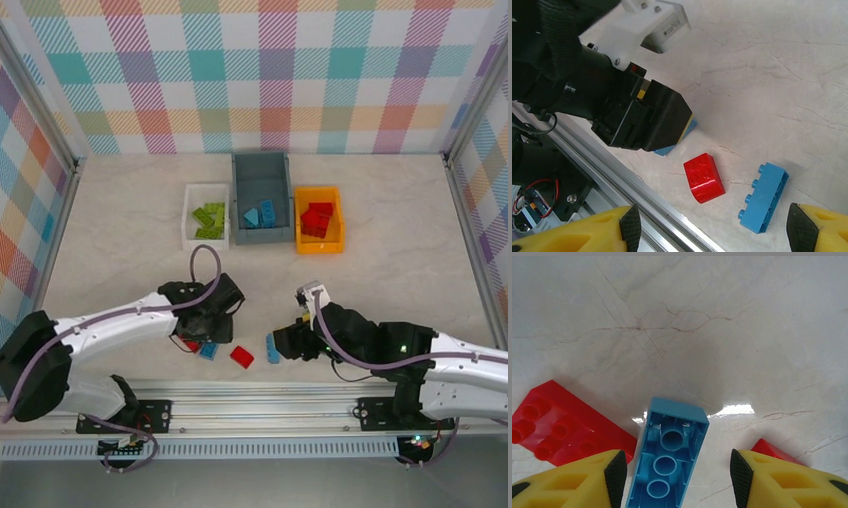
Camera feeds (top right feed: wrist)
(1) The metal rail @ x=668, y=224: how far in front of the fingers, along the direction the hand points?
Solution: The metal rail @ x=668, y=224: 0.141 m.
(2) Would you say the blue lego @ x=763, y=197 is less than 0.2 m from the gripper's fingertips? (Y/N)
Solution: Y
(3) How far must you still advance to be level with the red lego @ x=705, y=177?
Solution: Something like 0.149 m.
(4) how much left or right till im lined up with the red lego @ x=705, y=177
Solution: From here, 0.007 m to the left.
